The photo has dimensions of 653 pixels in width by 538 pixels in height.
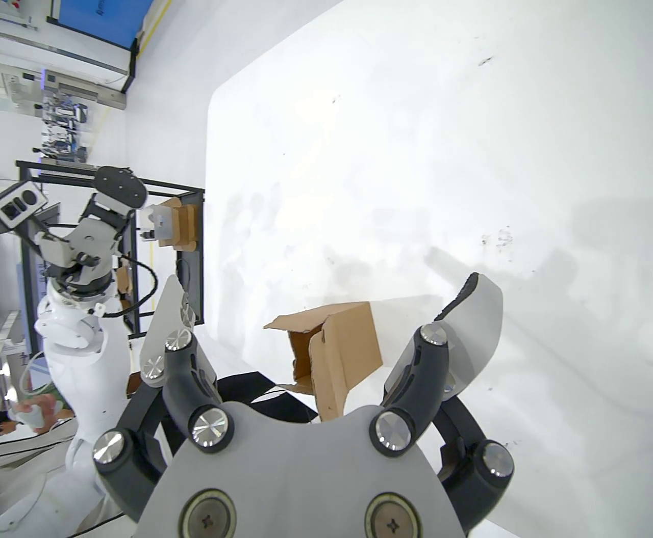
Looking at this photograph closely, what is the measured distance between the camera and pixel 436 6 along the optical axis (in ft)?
0.748

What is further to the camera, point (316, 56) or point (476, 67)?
point (316, 56)

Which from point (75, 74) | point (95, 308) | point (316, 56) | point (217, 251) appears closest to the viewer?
point (95, 308)

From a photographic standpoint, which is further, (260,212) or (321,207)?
(260,212)

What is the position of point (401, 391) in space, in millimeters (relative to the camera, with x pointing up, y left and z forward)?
(-36, -25, 67)

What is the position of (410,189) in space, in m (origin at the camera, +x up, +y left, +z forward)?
(0.080, -0.110, 0.265)

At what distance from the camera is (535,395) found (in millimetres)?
195

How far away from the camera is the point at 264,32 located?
1.437 metres

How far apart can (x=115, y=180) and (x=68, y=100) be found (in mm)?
5189

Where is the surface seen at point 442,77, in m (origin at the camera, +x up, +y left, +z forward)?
(0.189, -0.136, 0.232)

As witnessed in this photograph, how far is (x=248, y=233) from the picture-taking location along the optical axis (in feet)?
1.581

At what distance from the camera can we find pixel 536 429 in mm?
194

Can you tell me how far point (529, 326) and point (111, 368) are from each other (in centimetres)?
51.5

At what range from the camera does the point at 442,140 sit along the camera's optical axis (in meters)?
0.239

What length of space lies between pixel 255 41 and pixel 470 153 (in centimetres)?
190.2

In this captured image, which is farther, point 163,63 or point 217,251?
point 163,63

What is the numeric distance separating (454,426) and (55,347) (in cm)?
46.9

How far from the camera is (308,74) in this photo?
1.172 ft

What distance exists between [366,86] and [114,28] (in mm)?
4709

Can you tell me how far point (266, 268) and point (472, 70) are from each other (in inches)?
15.31

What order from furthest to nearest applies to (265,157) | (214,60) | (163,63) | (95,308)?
(163,63) → (214,60) → (265,157) → (95,308)

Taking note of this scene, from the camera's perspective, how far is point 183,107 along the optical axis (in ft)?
7.355

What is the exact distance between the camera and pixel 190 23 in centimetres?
214.1
